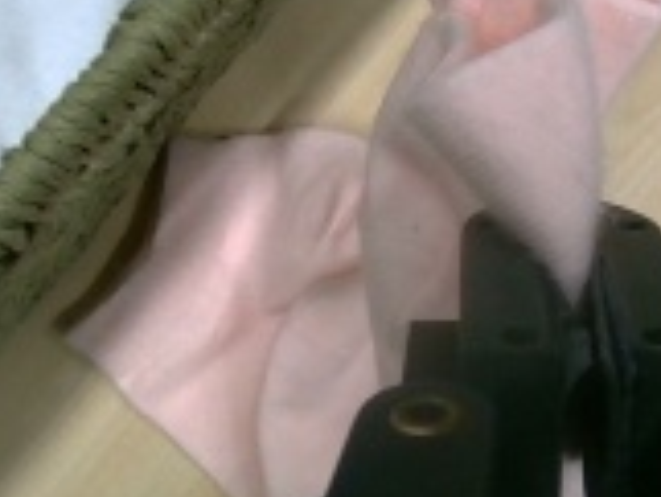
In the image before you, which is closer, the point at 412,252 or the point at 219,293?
the point at 412,252

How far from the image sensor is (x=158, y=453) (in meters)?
0.247

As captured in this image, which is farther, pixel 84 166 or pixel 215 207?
pixel 215 207

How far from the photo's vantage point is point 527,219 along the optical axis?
4.14 inches

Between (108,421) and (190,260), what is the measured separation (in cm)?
4.6

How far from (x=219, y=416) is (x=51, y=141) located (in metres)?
0.137

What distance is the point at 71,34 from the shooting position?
0.708 feet

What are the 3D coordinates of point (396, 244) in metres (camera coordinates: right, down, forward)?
(0.011, -0.001, 0.139)

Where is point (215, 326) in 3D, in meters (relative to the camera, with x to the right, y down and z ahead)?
(-0.029, 0.021, 0.246)

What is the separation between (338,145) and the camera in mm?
253

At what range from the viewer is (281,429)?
0.781 feet

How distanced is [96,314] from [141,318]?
11 millimetres

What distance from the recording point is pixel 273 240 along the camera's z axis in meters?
0.251

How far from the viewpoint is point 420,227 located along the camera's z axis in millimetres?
134

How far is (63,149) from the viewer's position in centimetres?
12.6

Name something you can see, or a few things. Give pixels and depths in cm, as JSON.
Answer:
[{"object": "flat pink cloth", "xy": [240, 322], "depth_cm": 24.8}, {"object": "basket wall", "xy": [14, 219], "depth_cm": 12.5}]

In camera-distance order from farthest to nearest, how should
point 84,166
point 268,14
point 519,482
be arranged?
point 268,14 → point 84,166 → point 519,482

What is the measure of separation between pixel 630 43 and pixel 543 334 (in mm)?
55
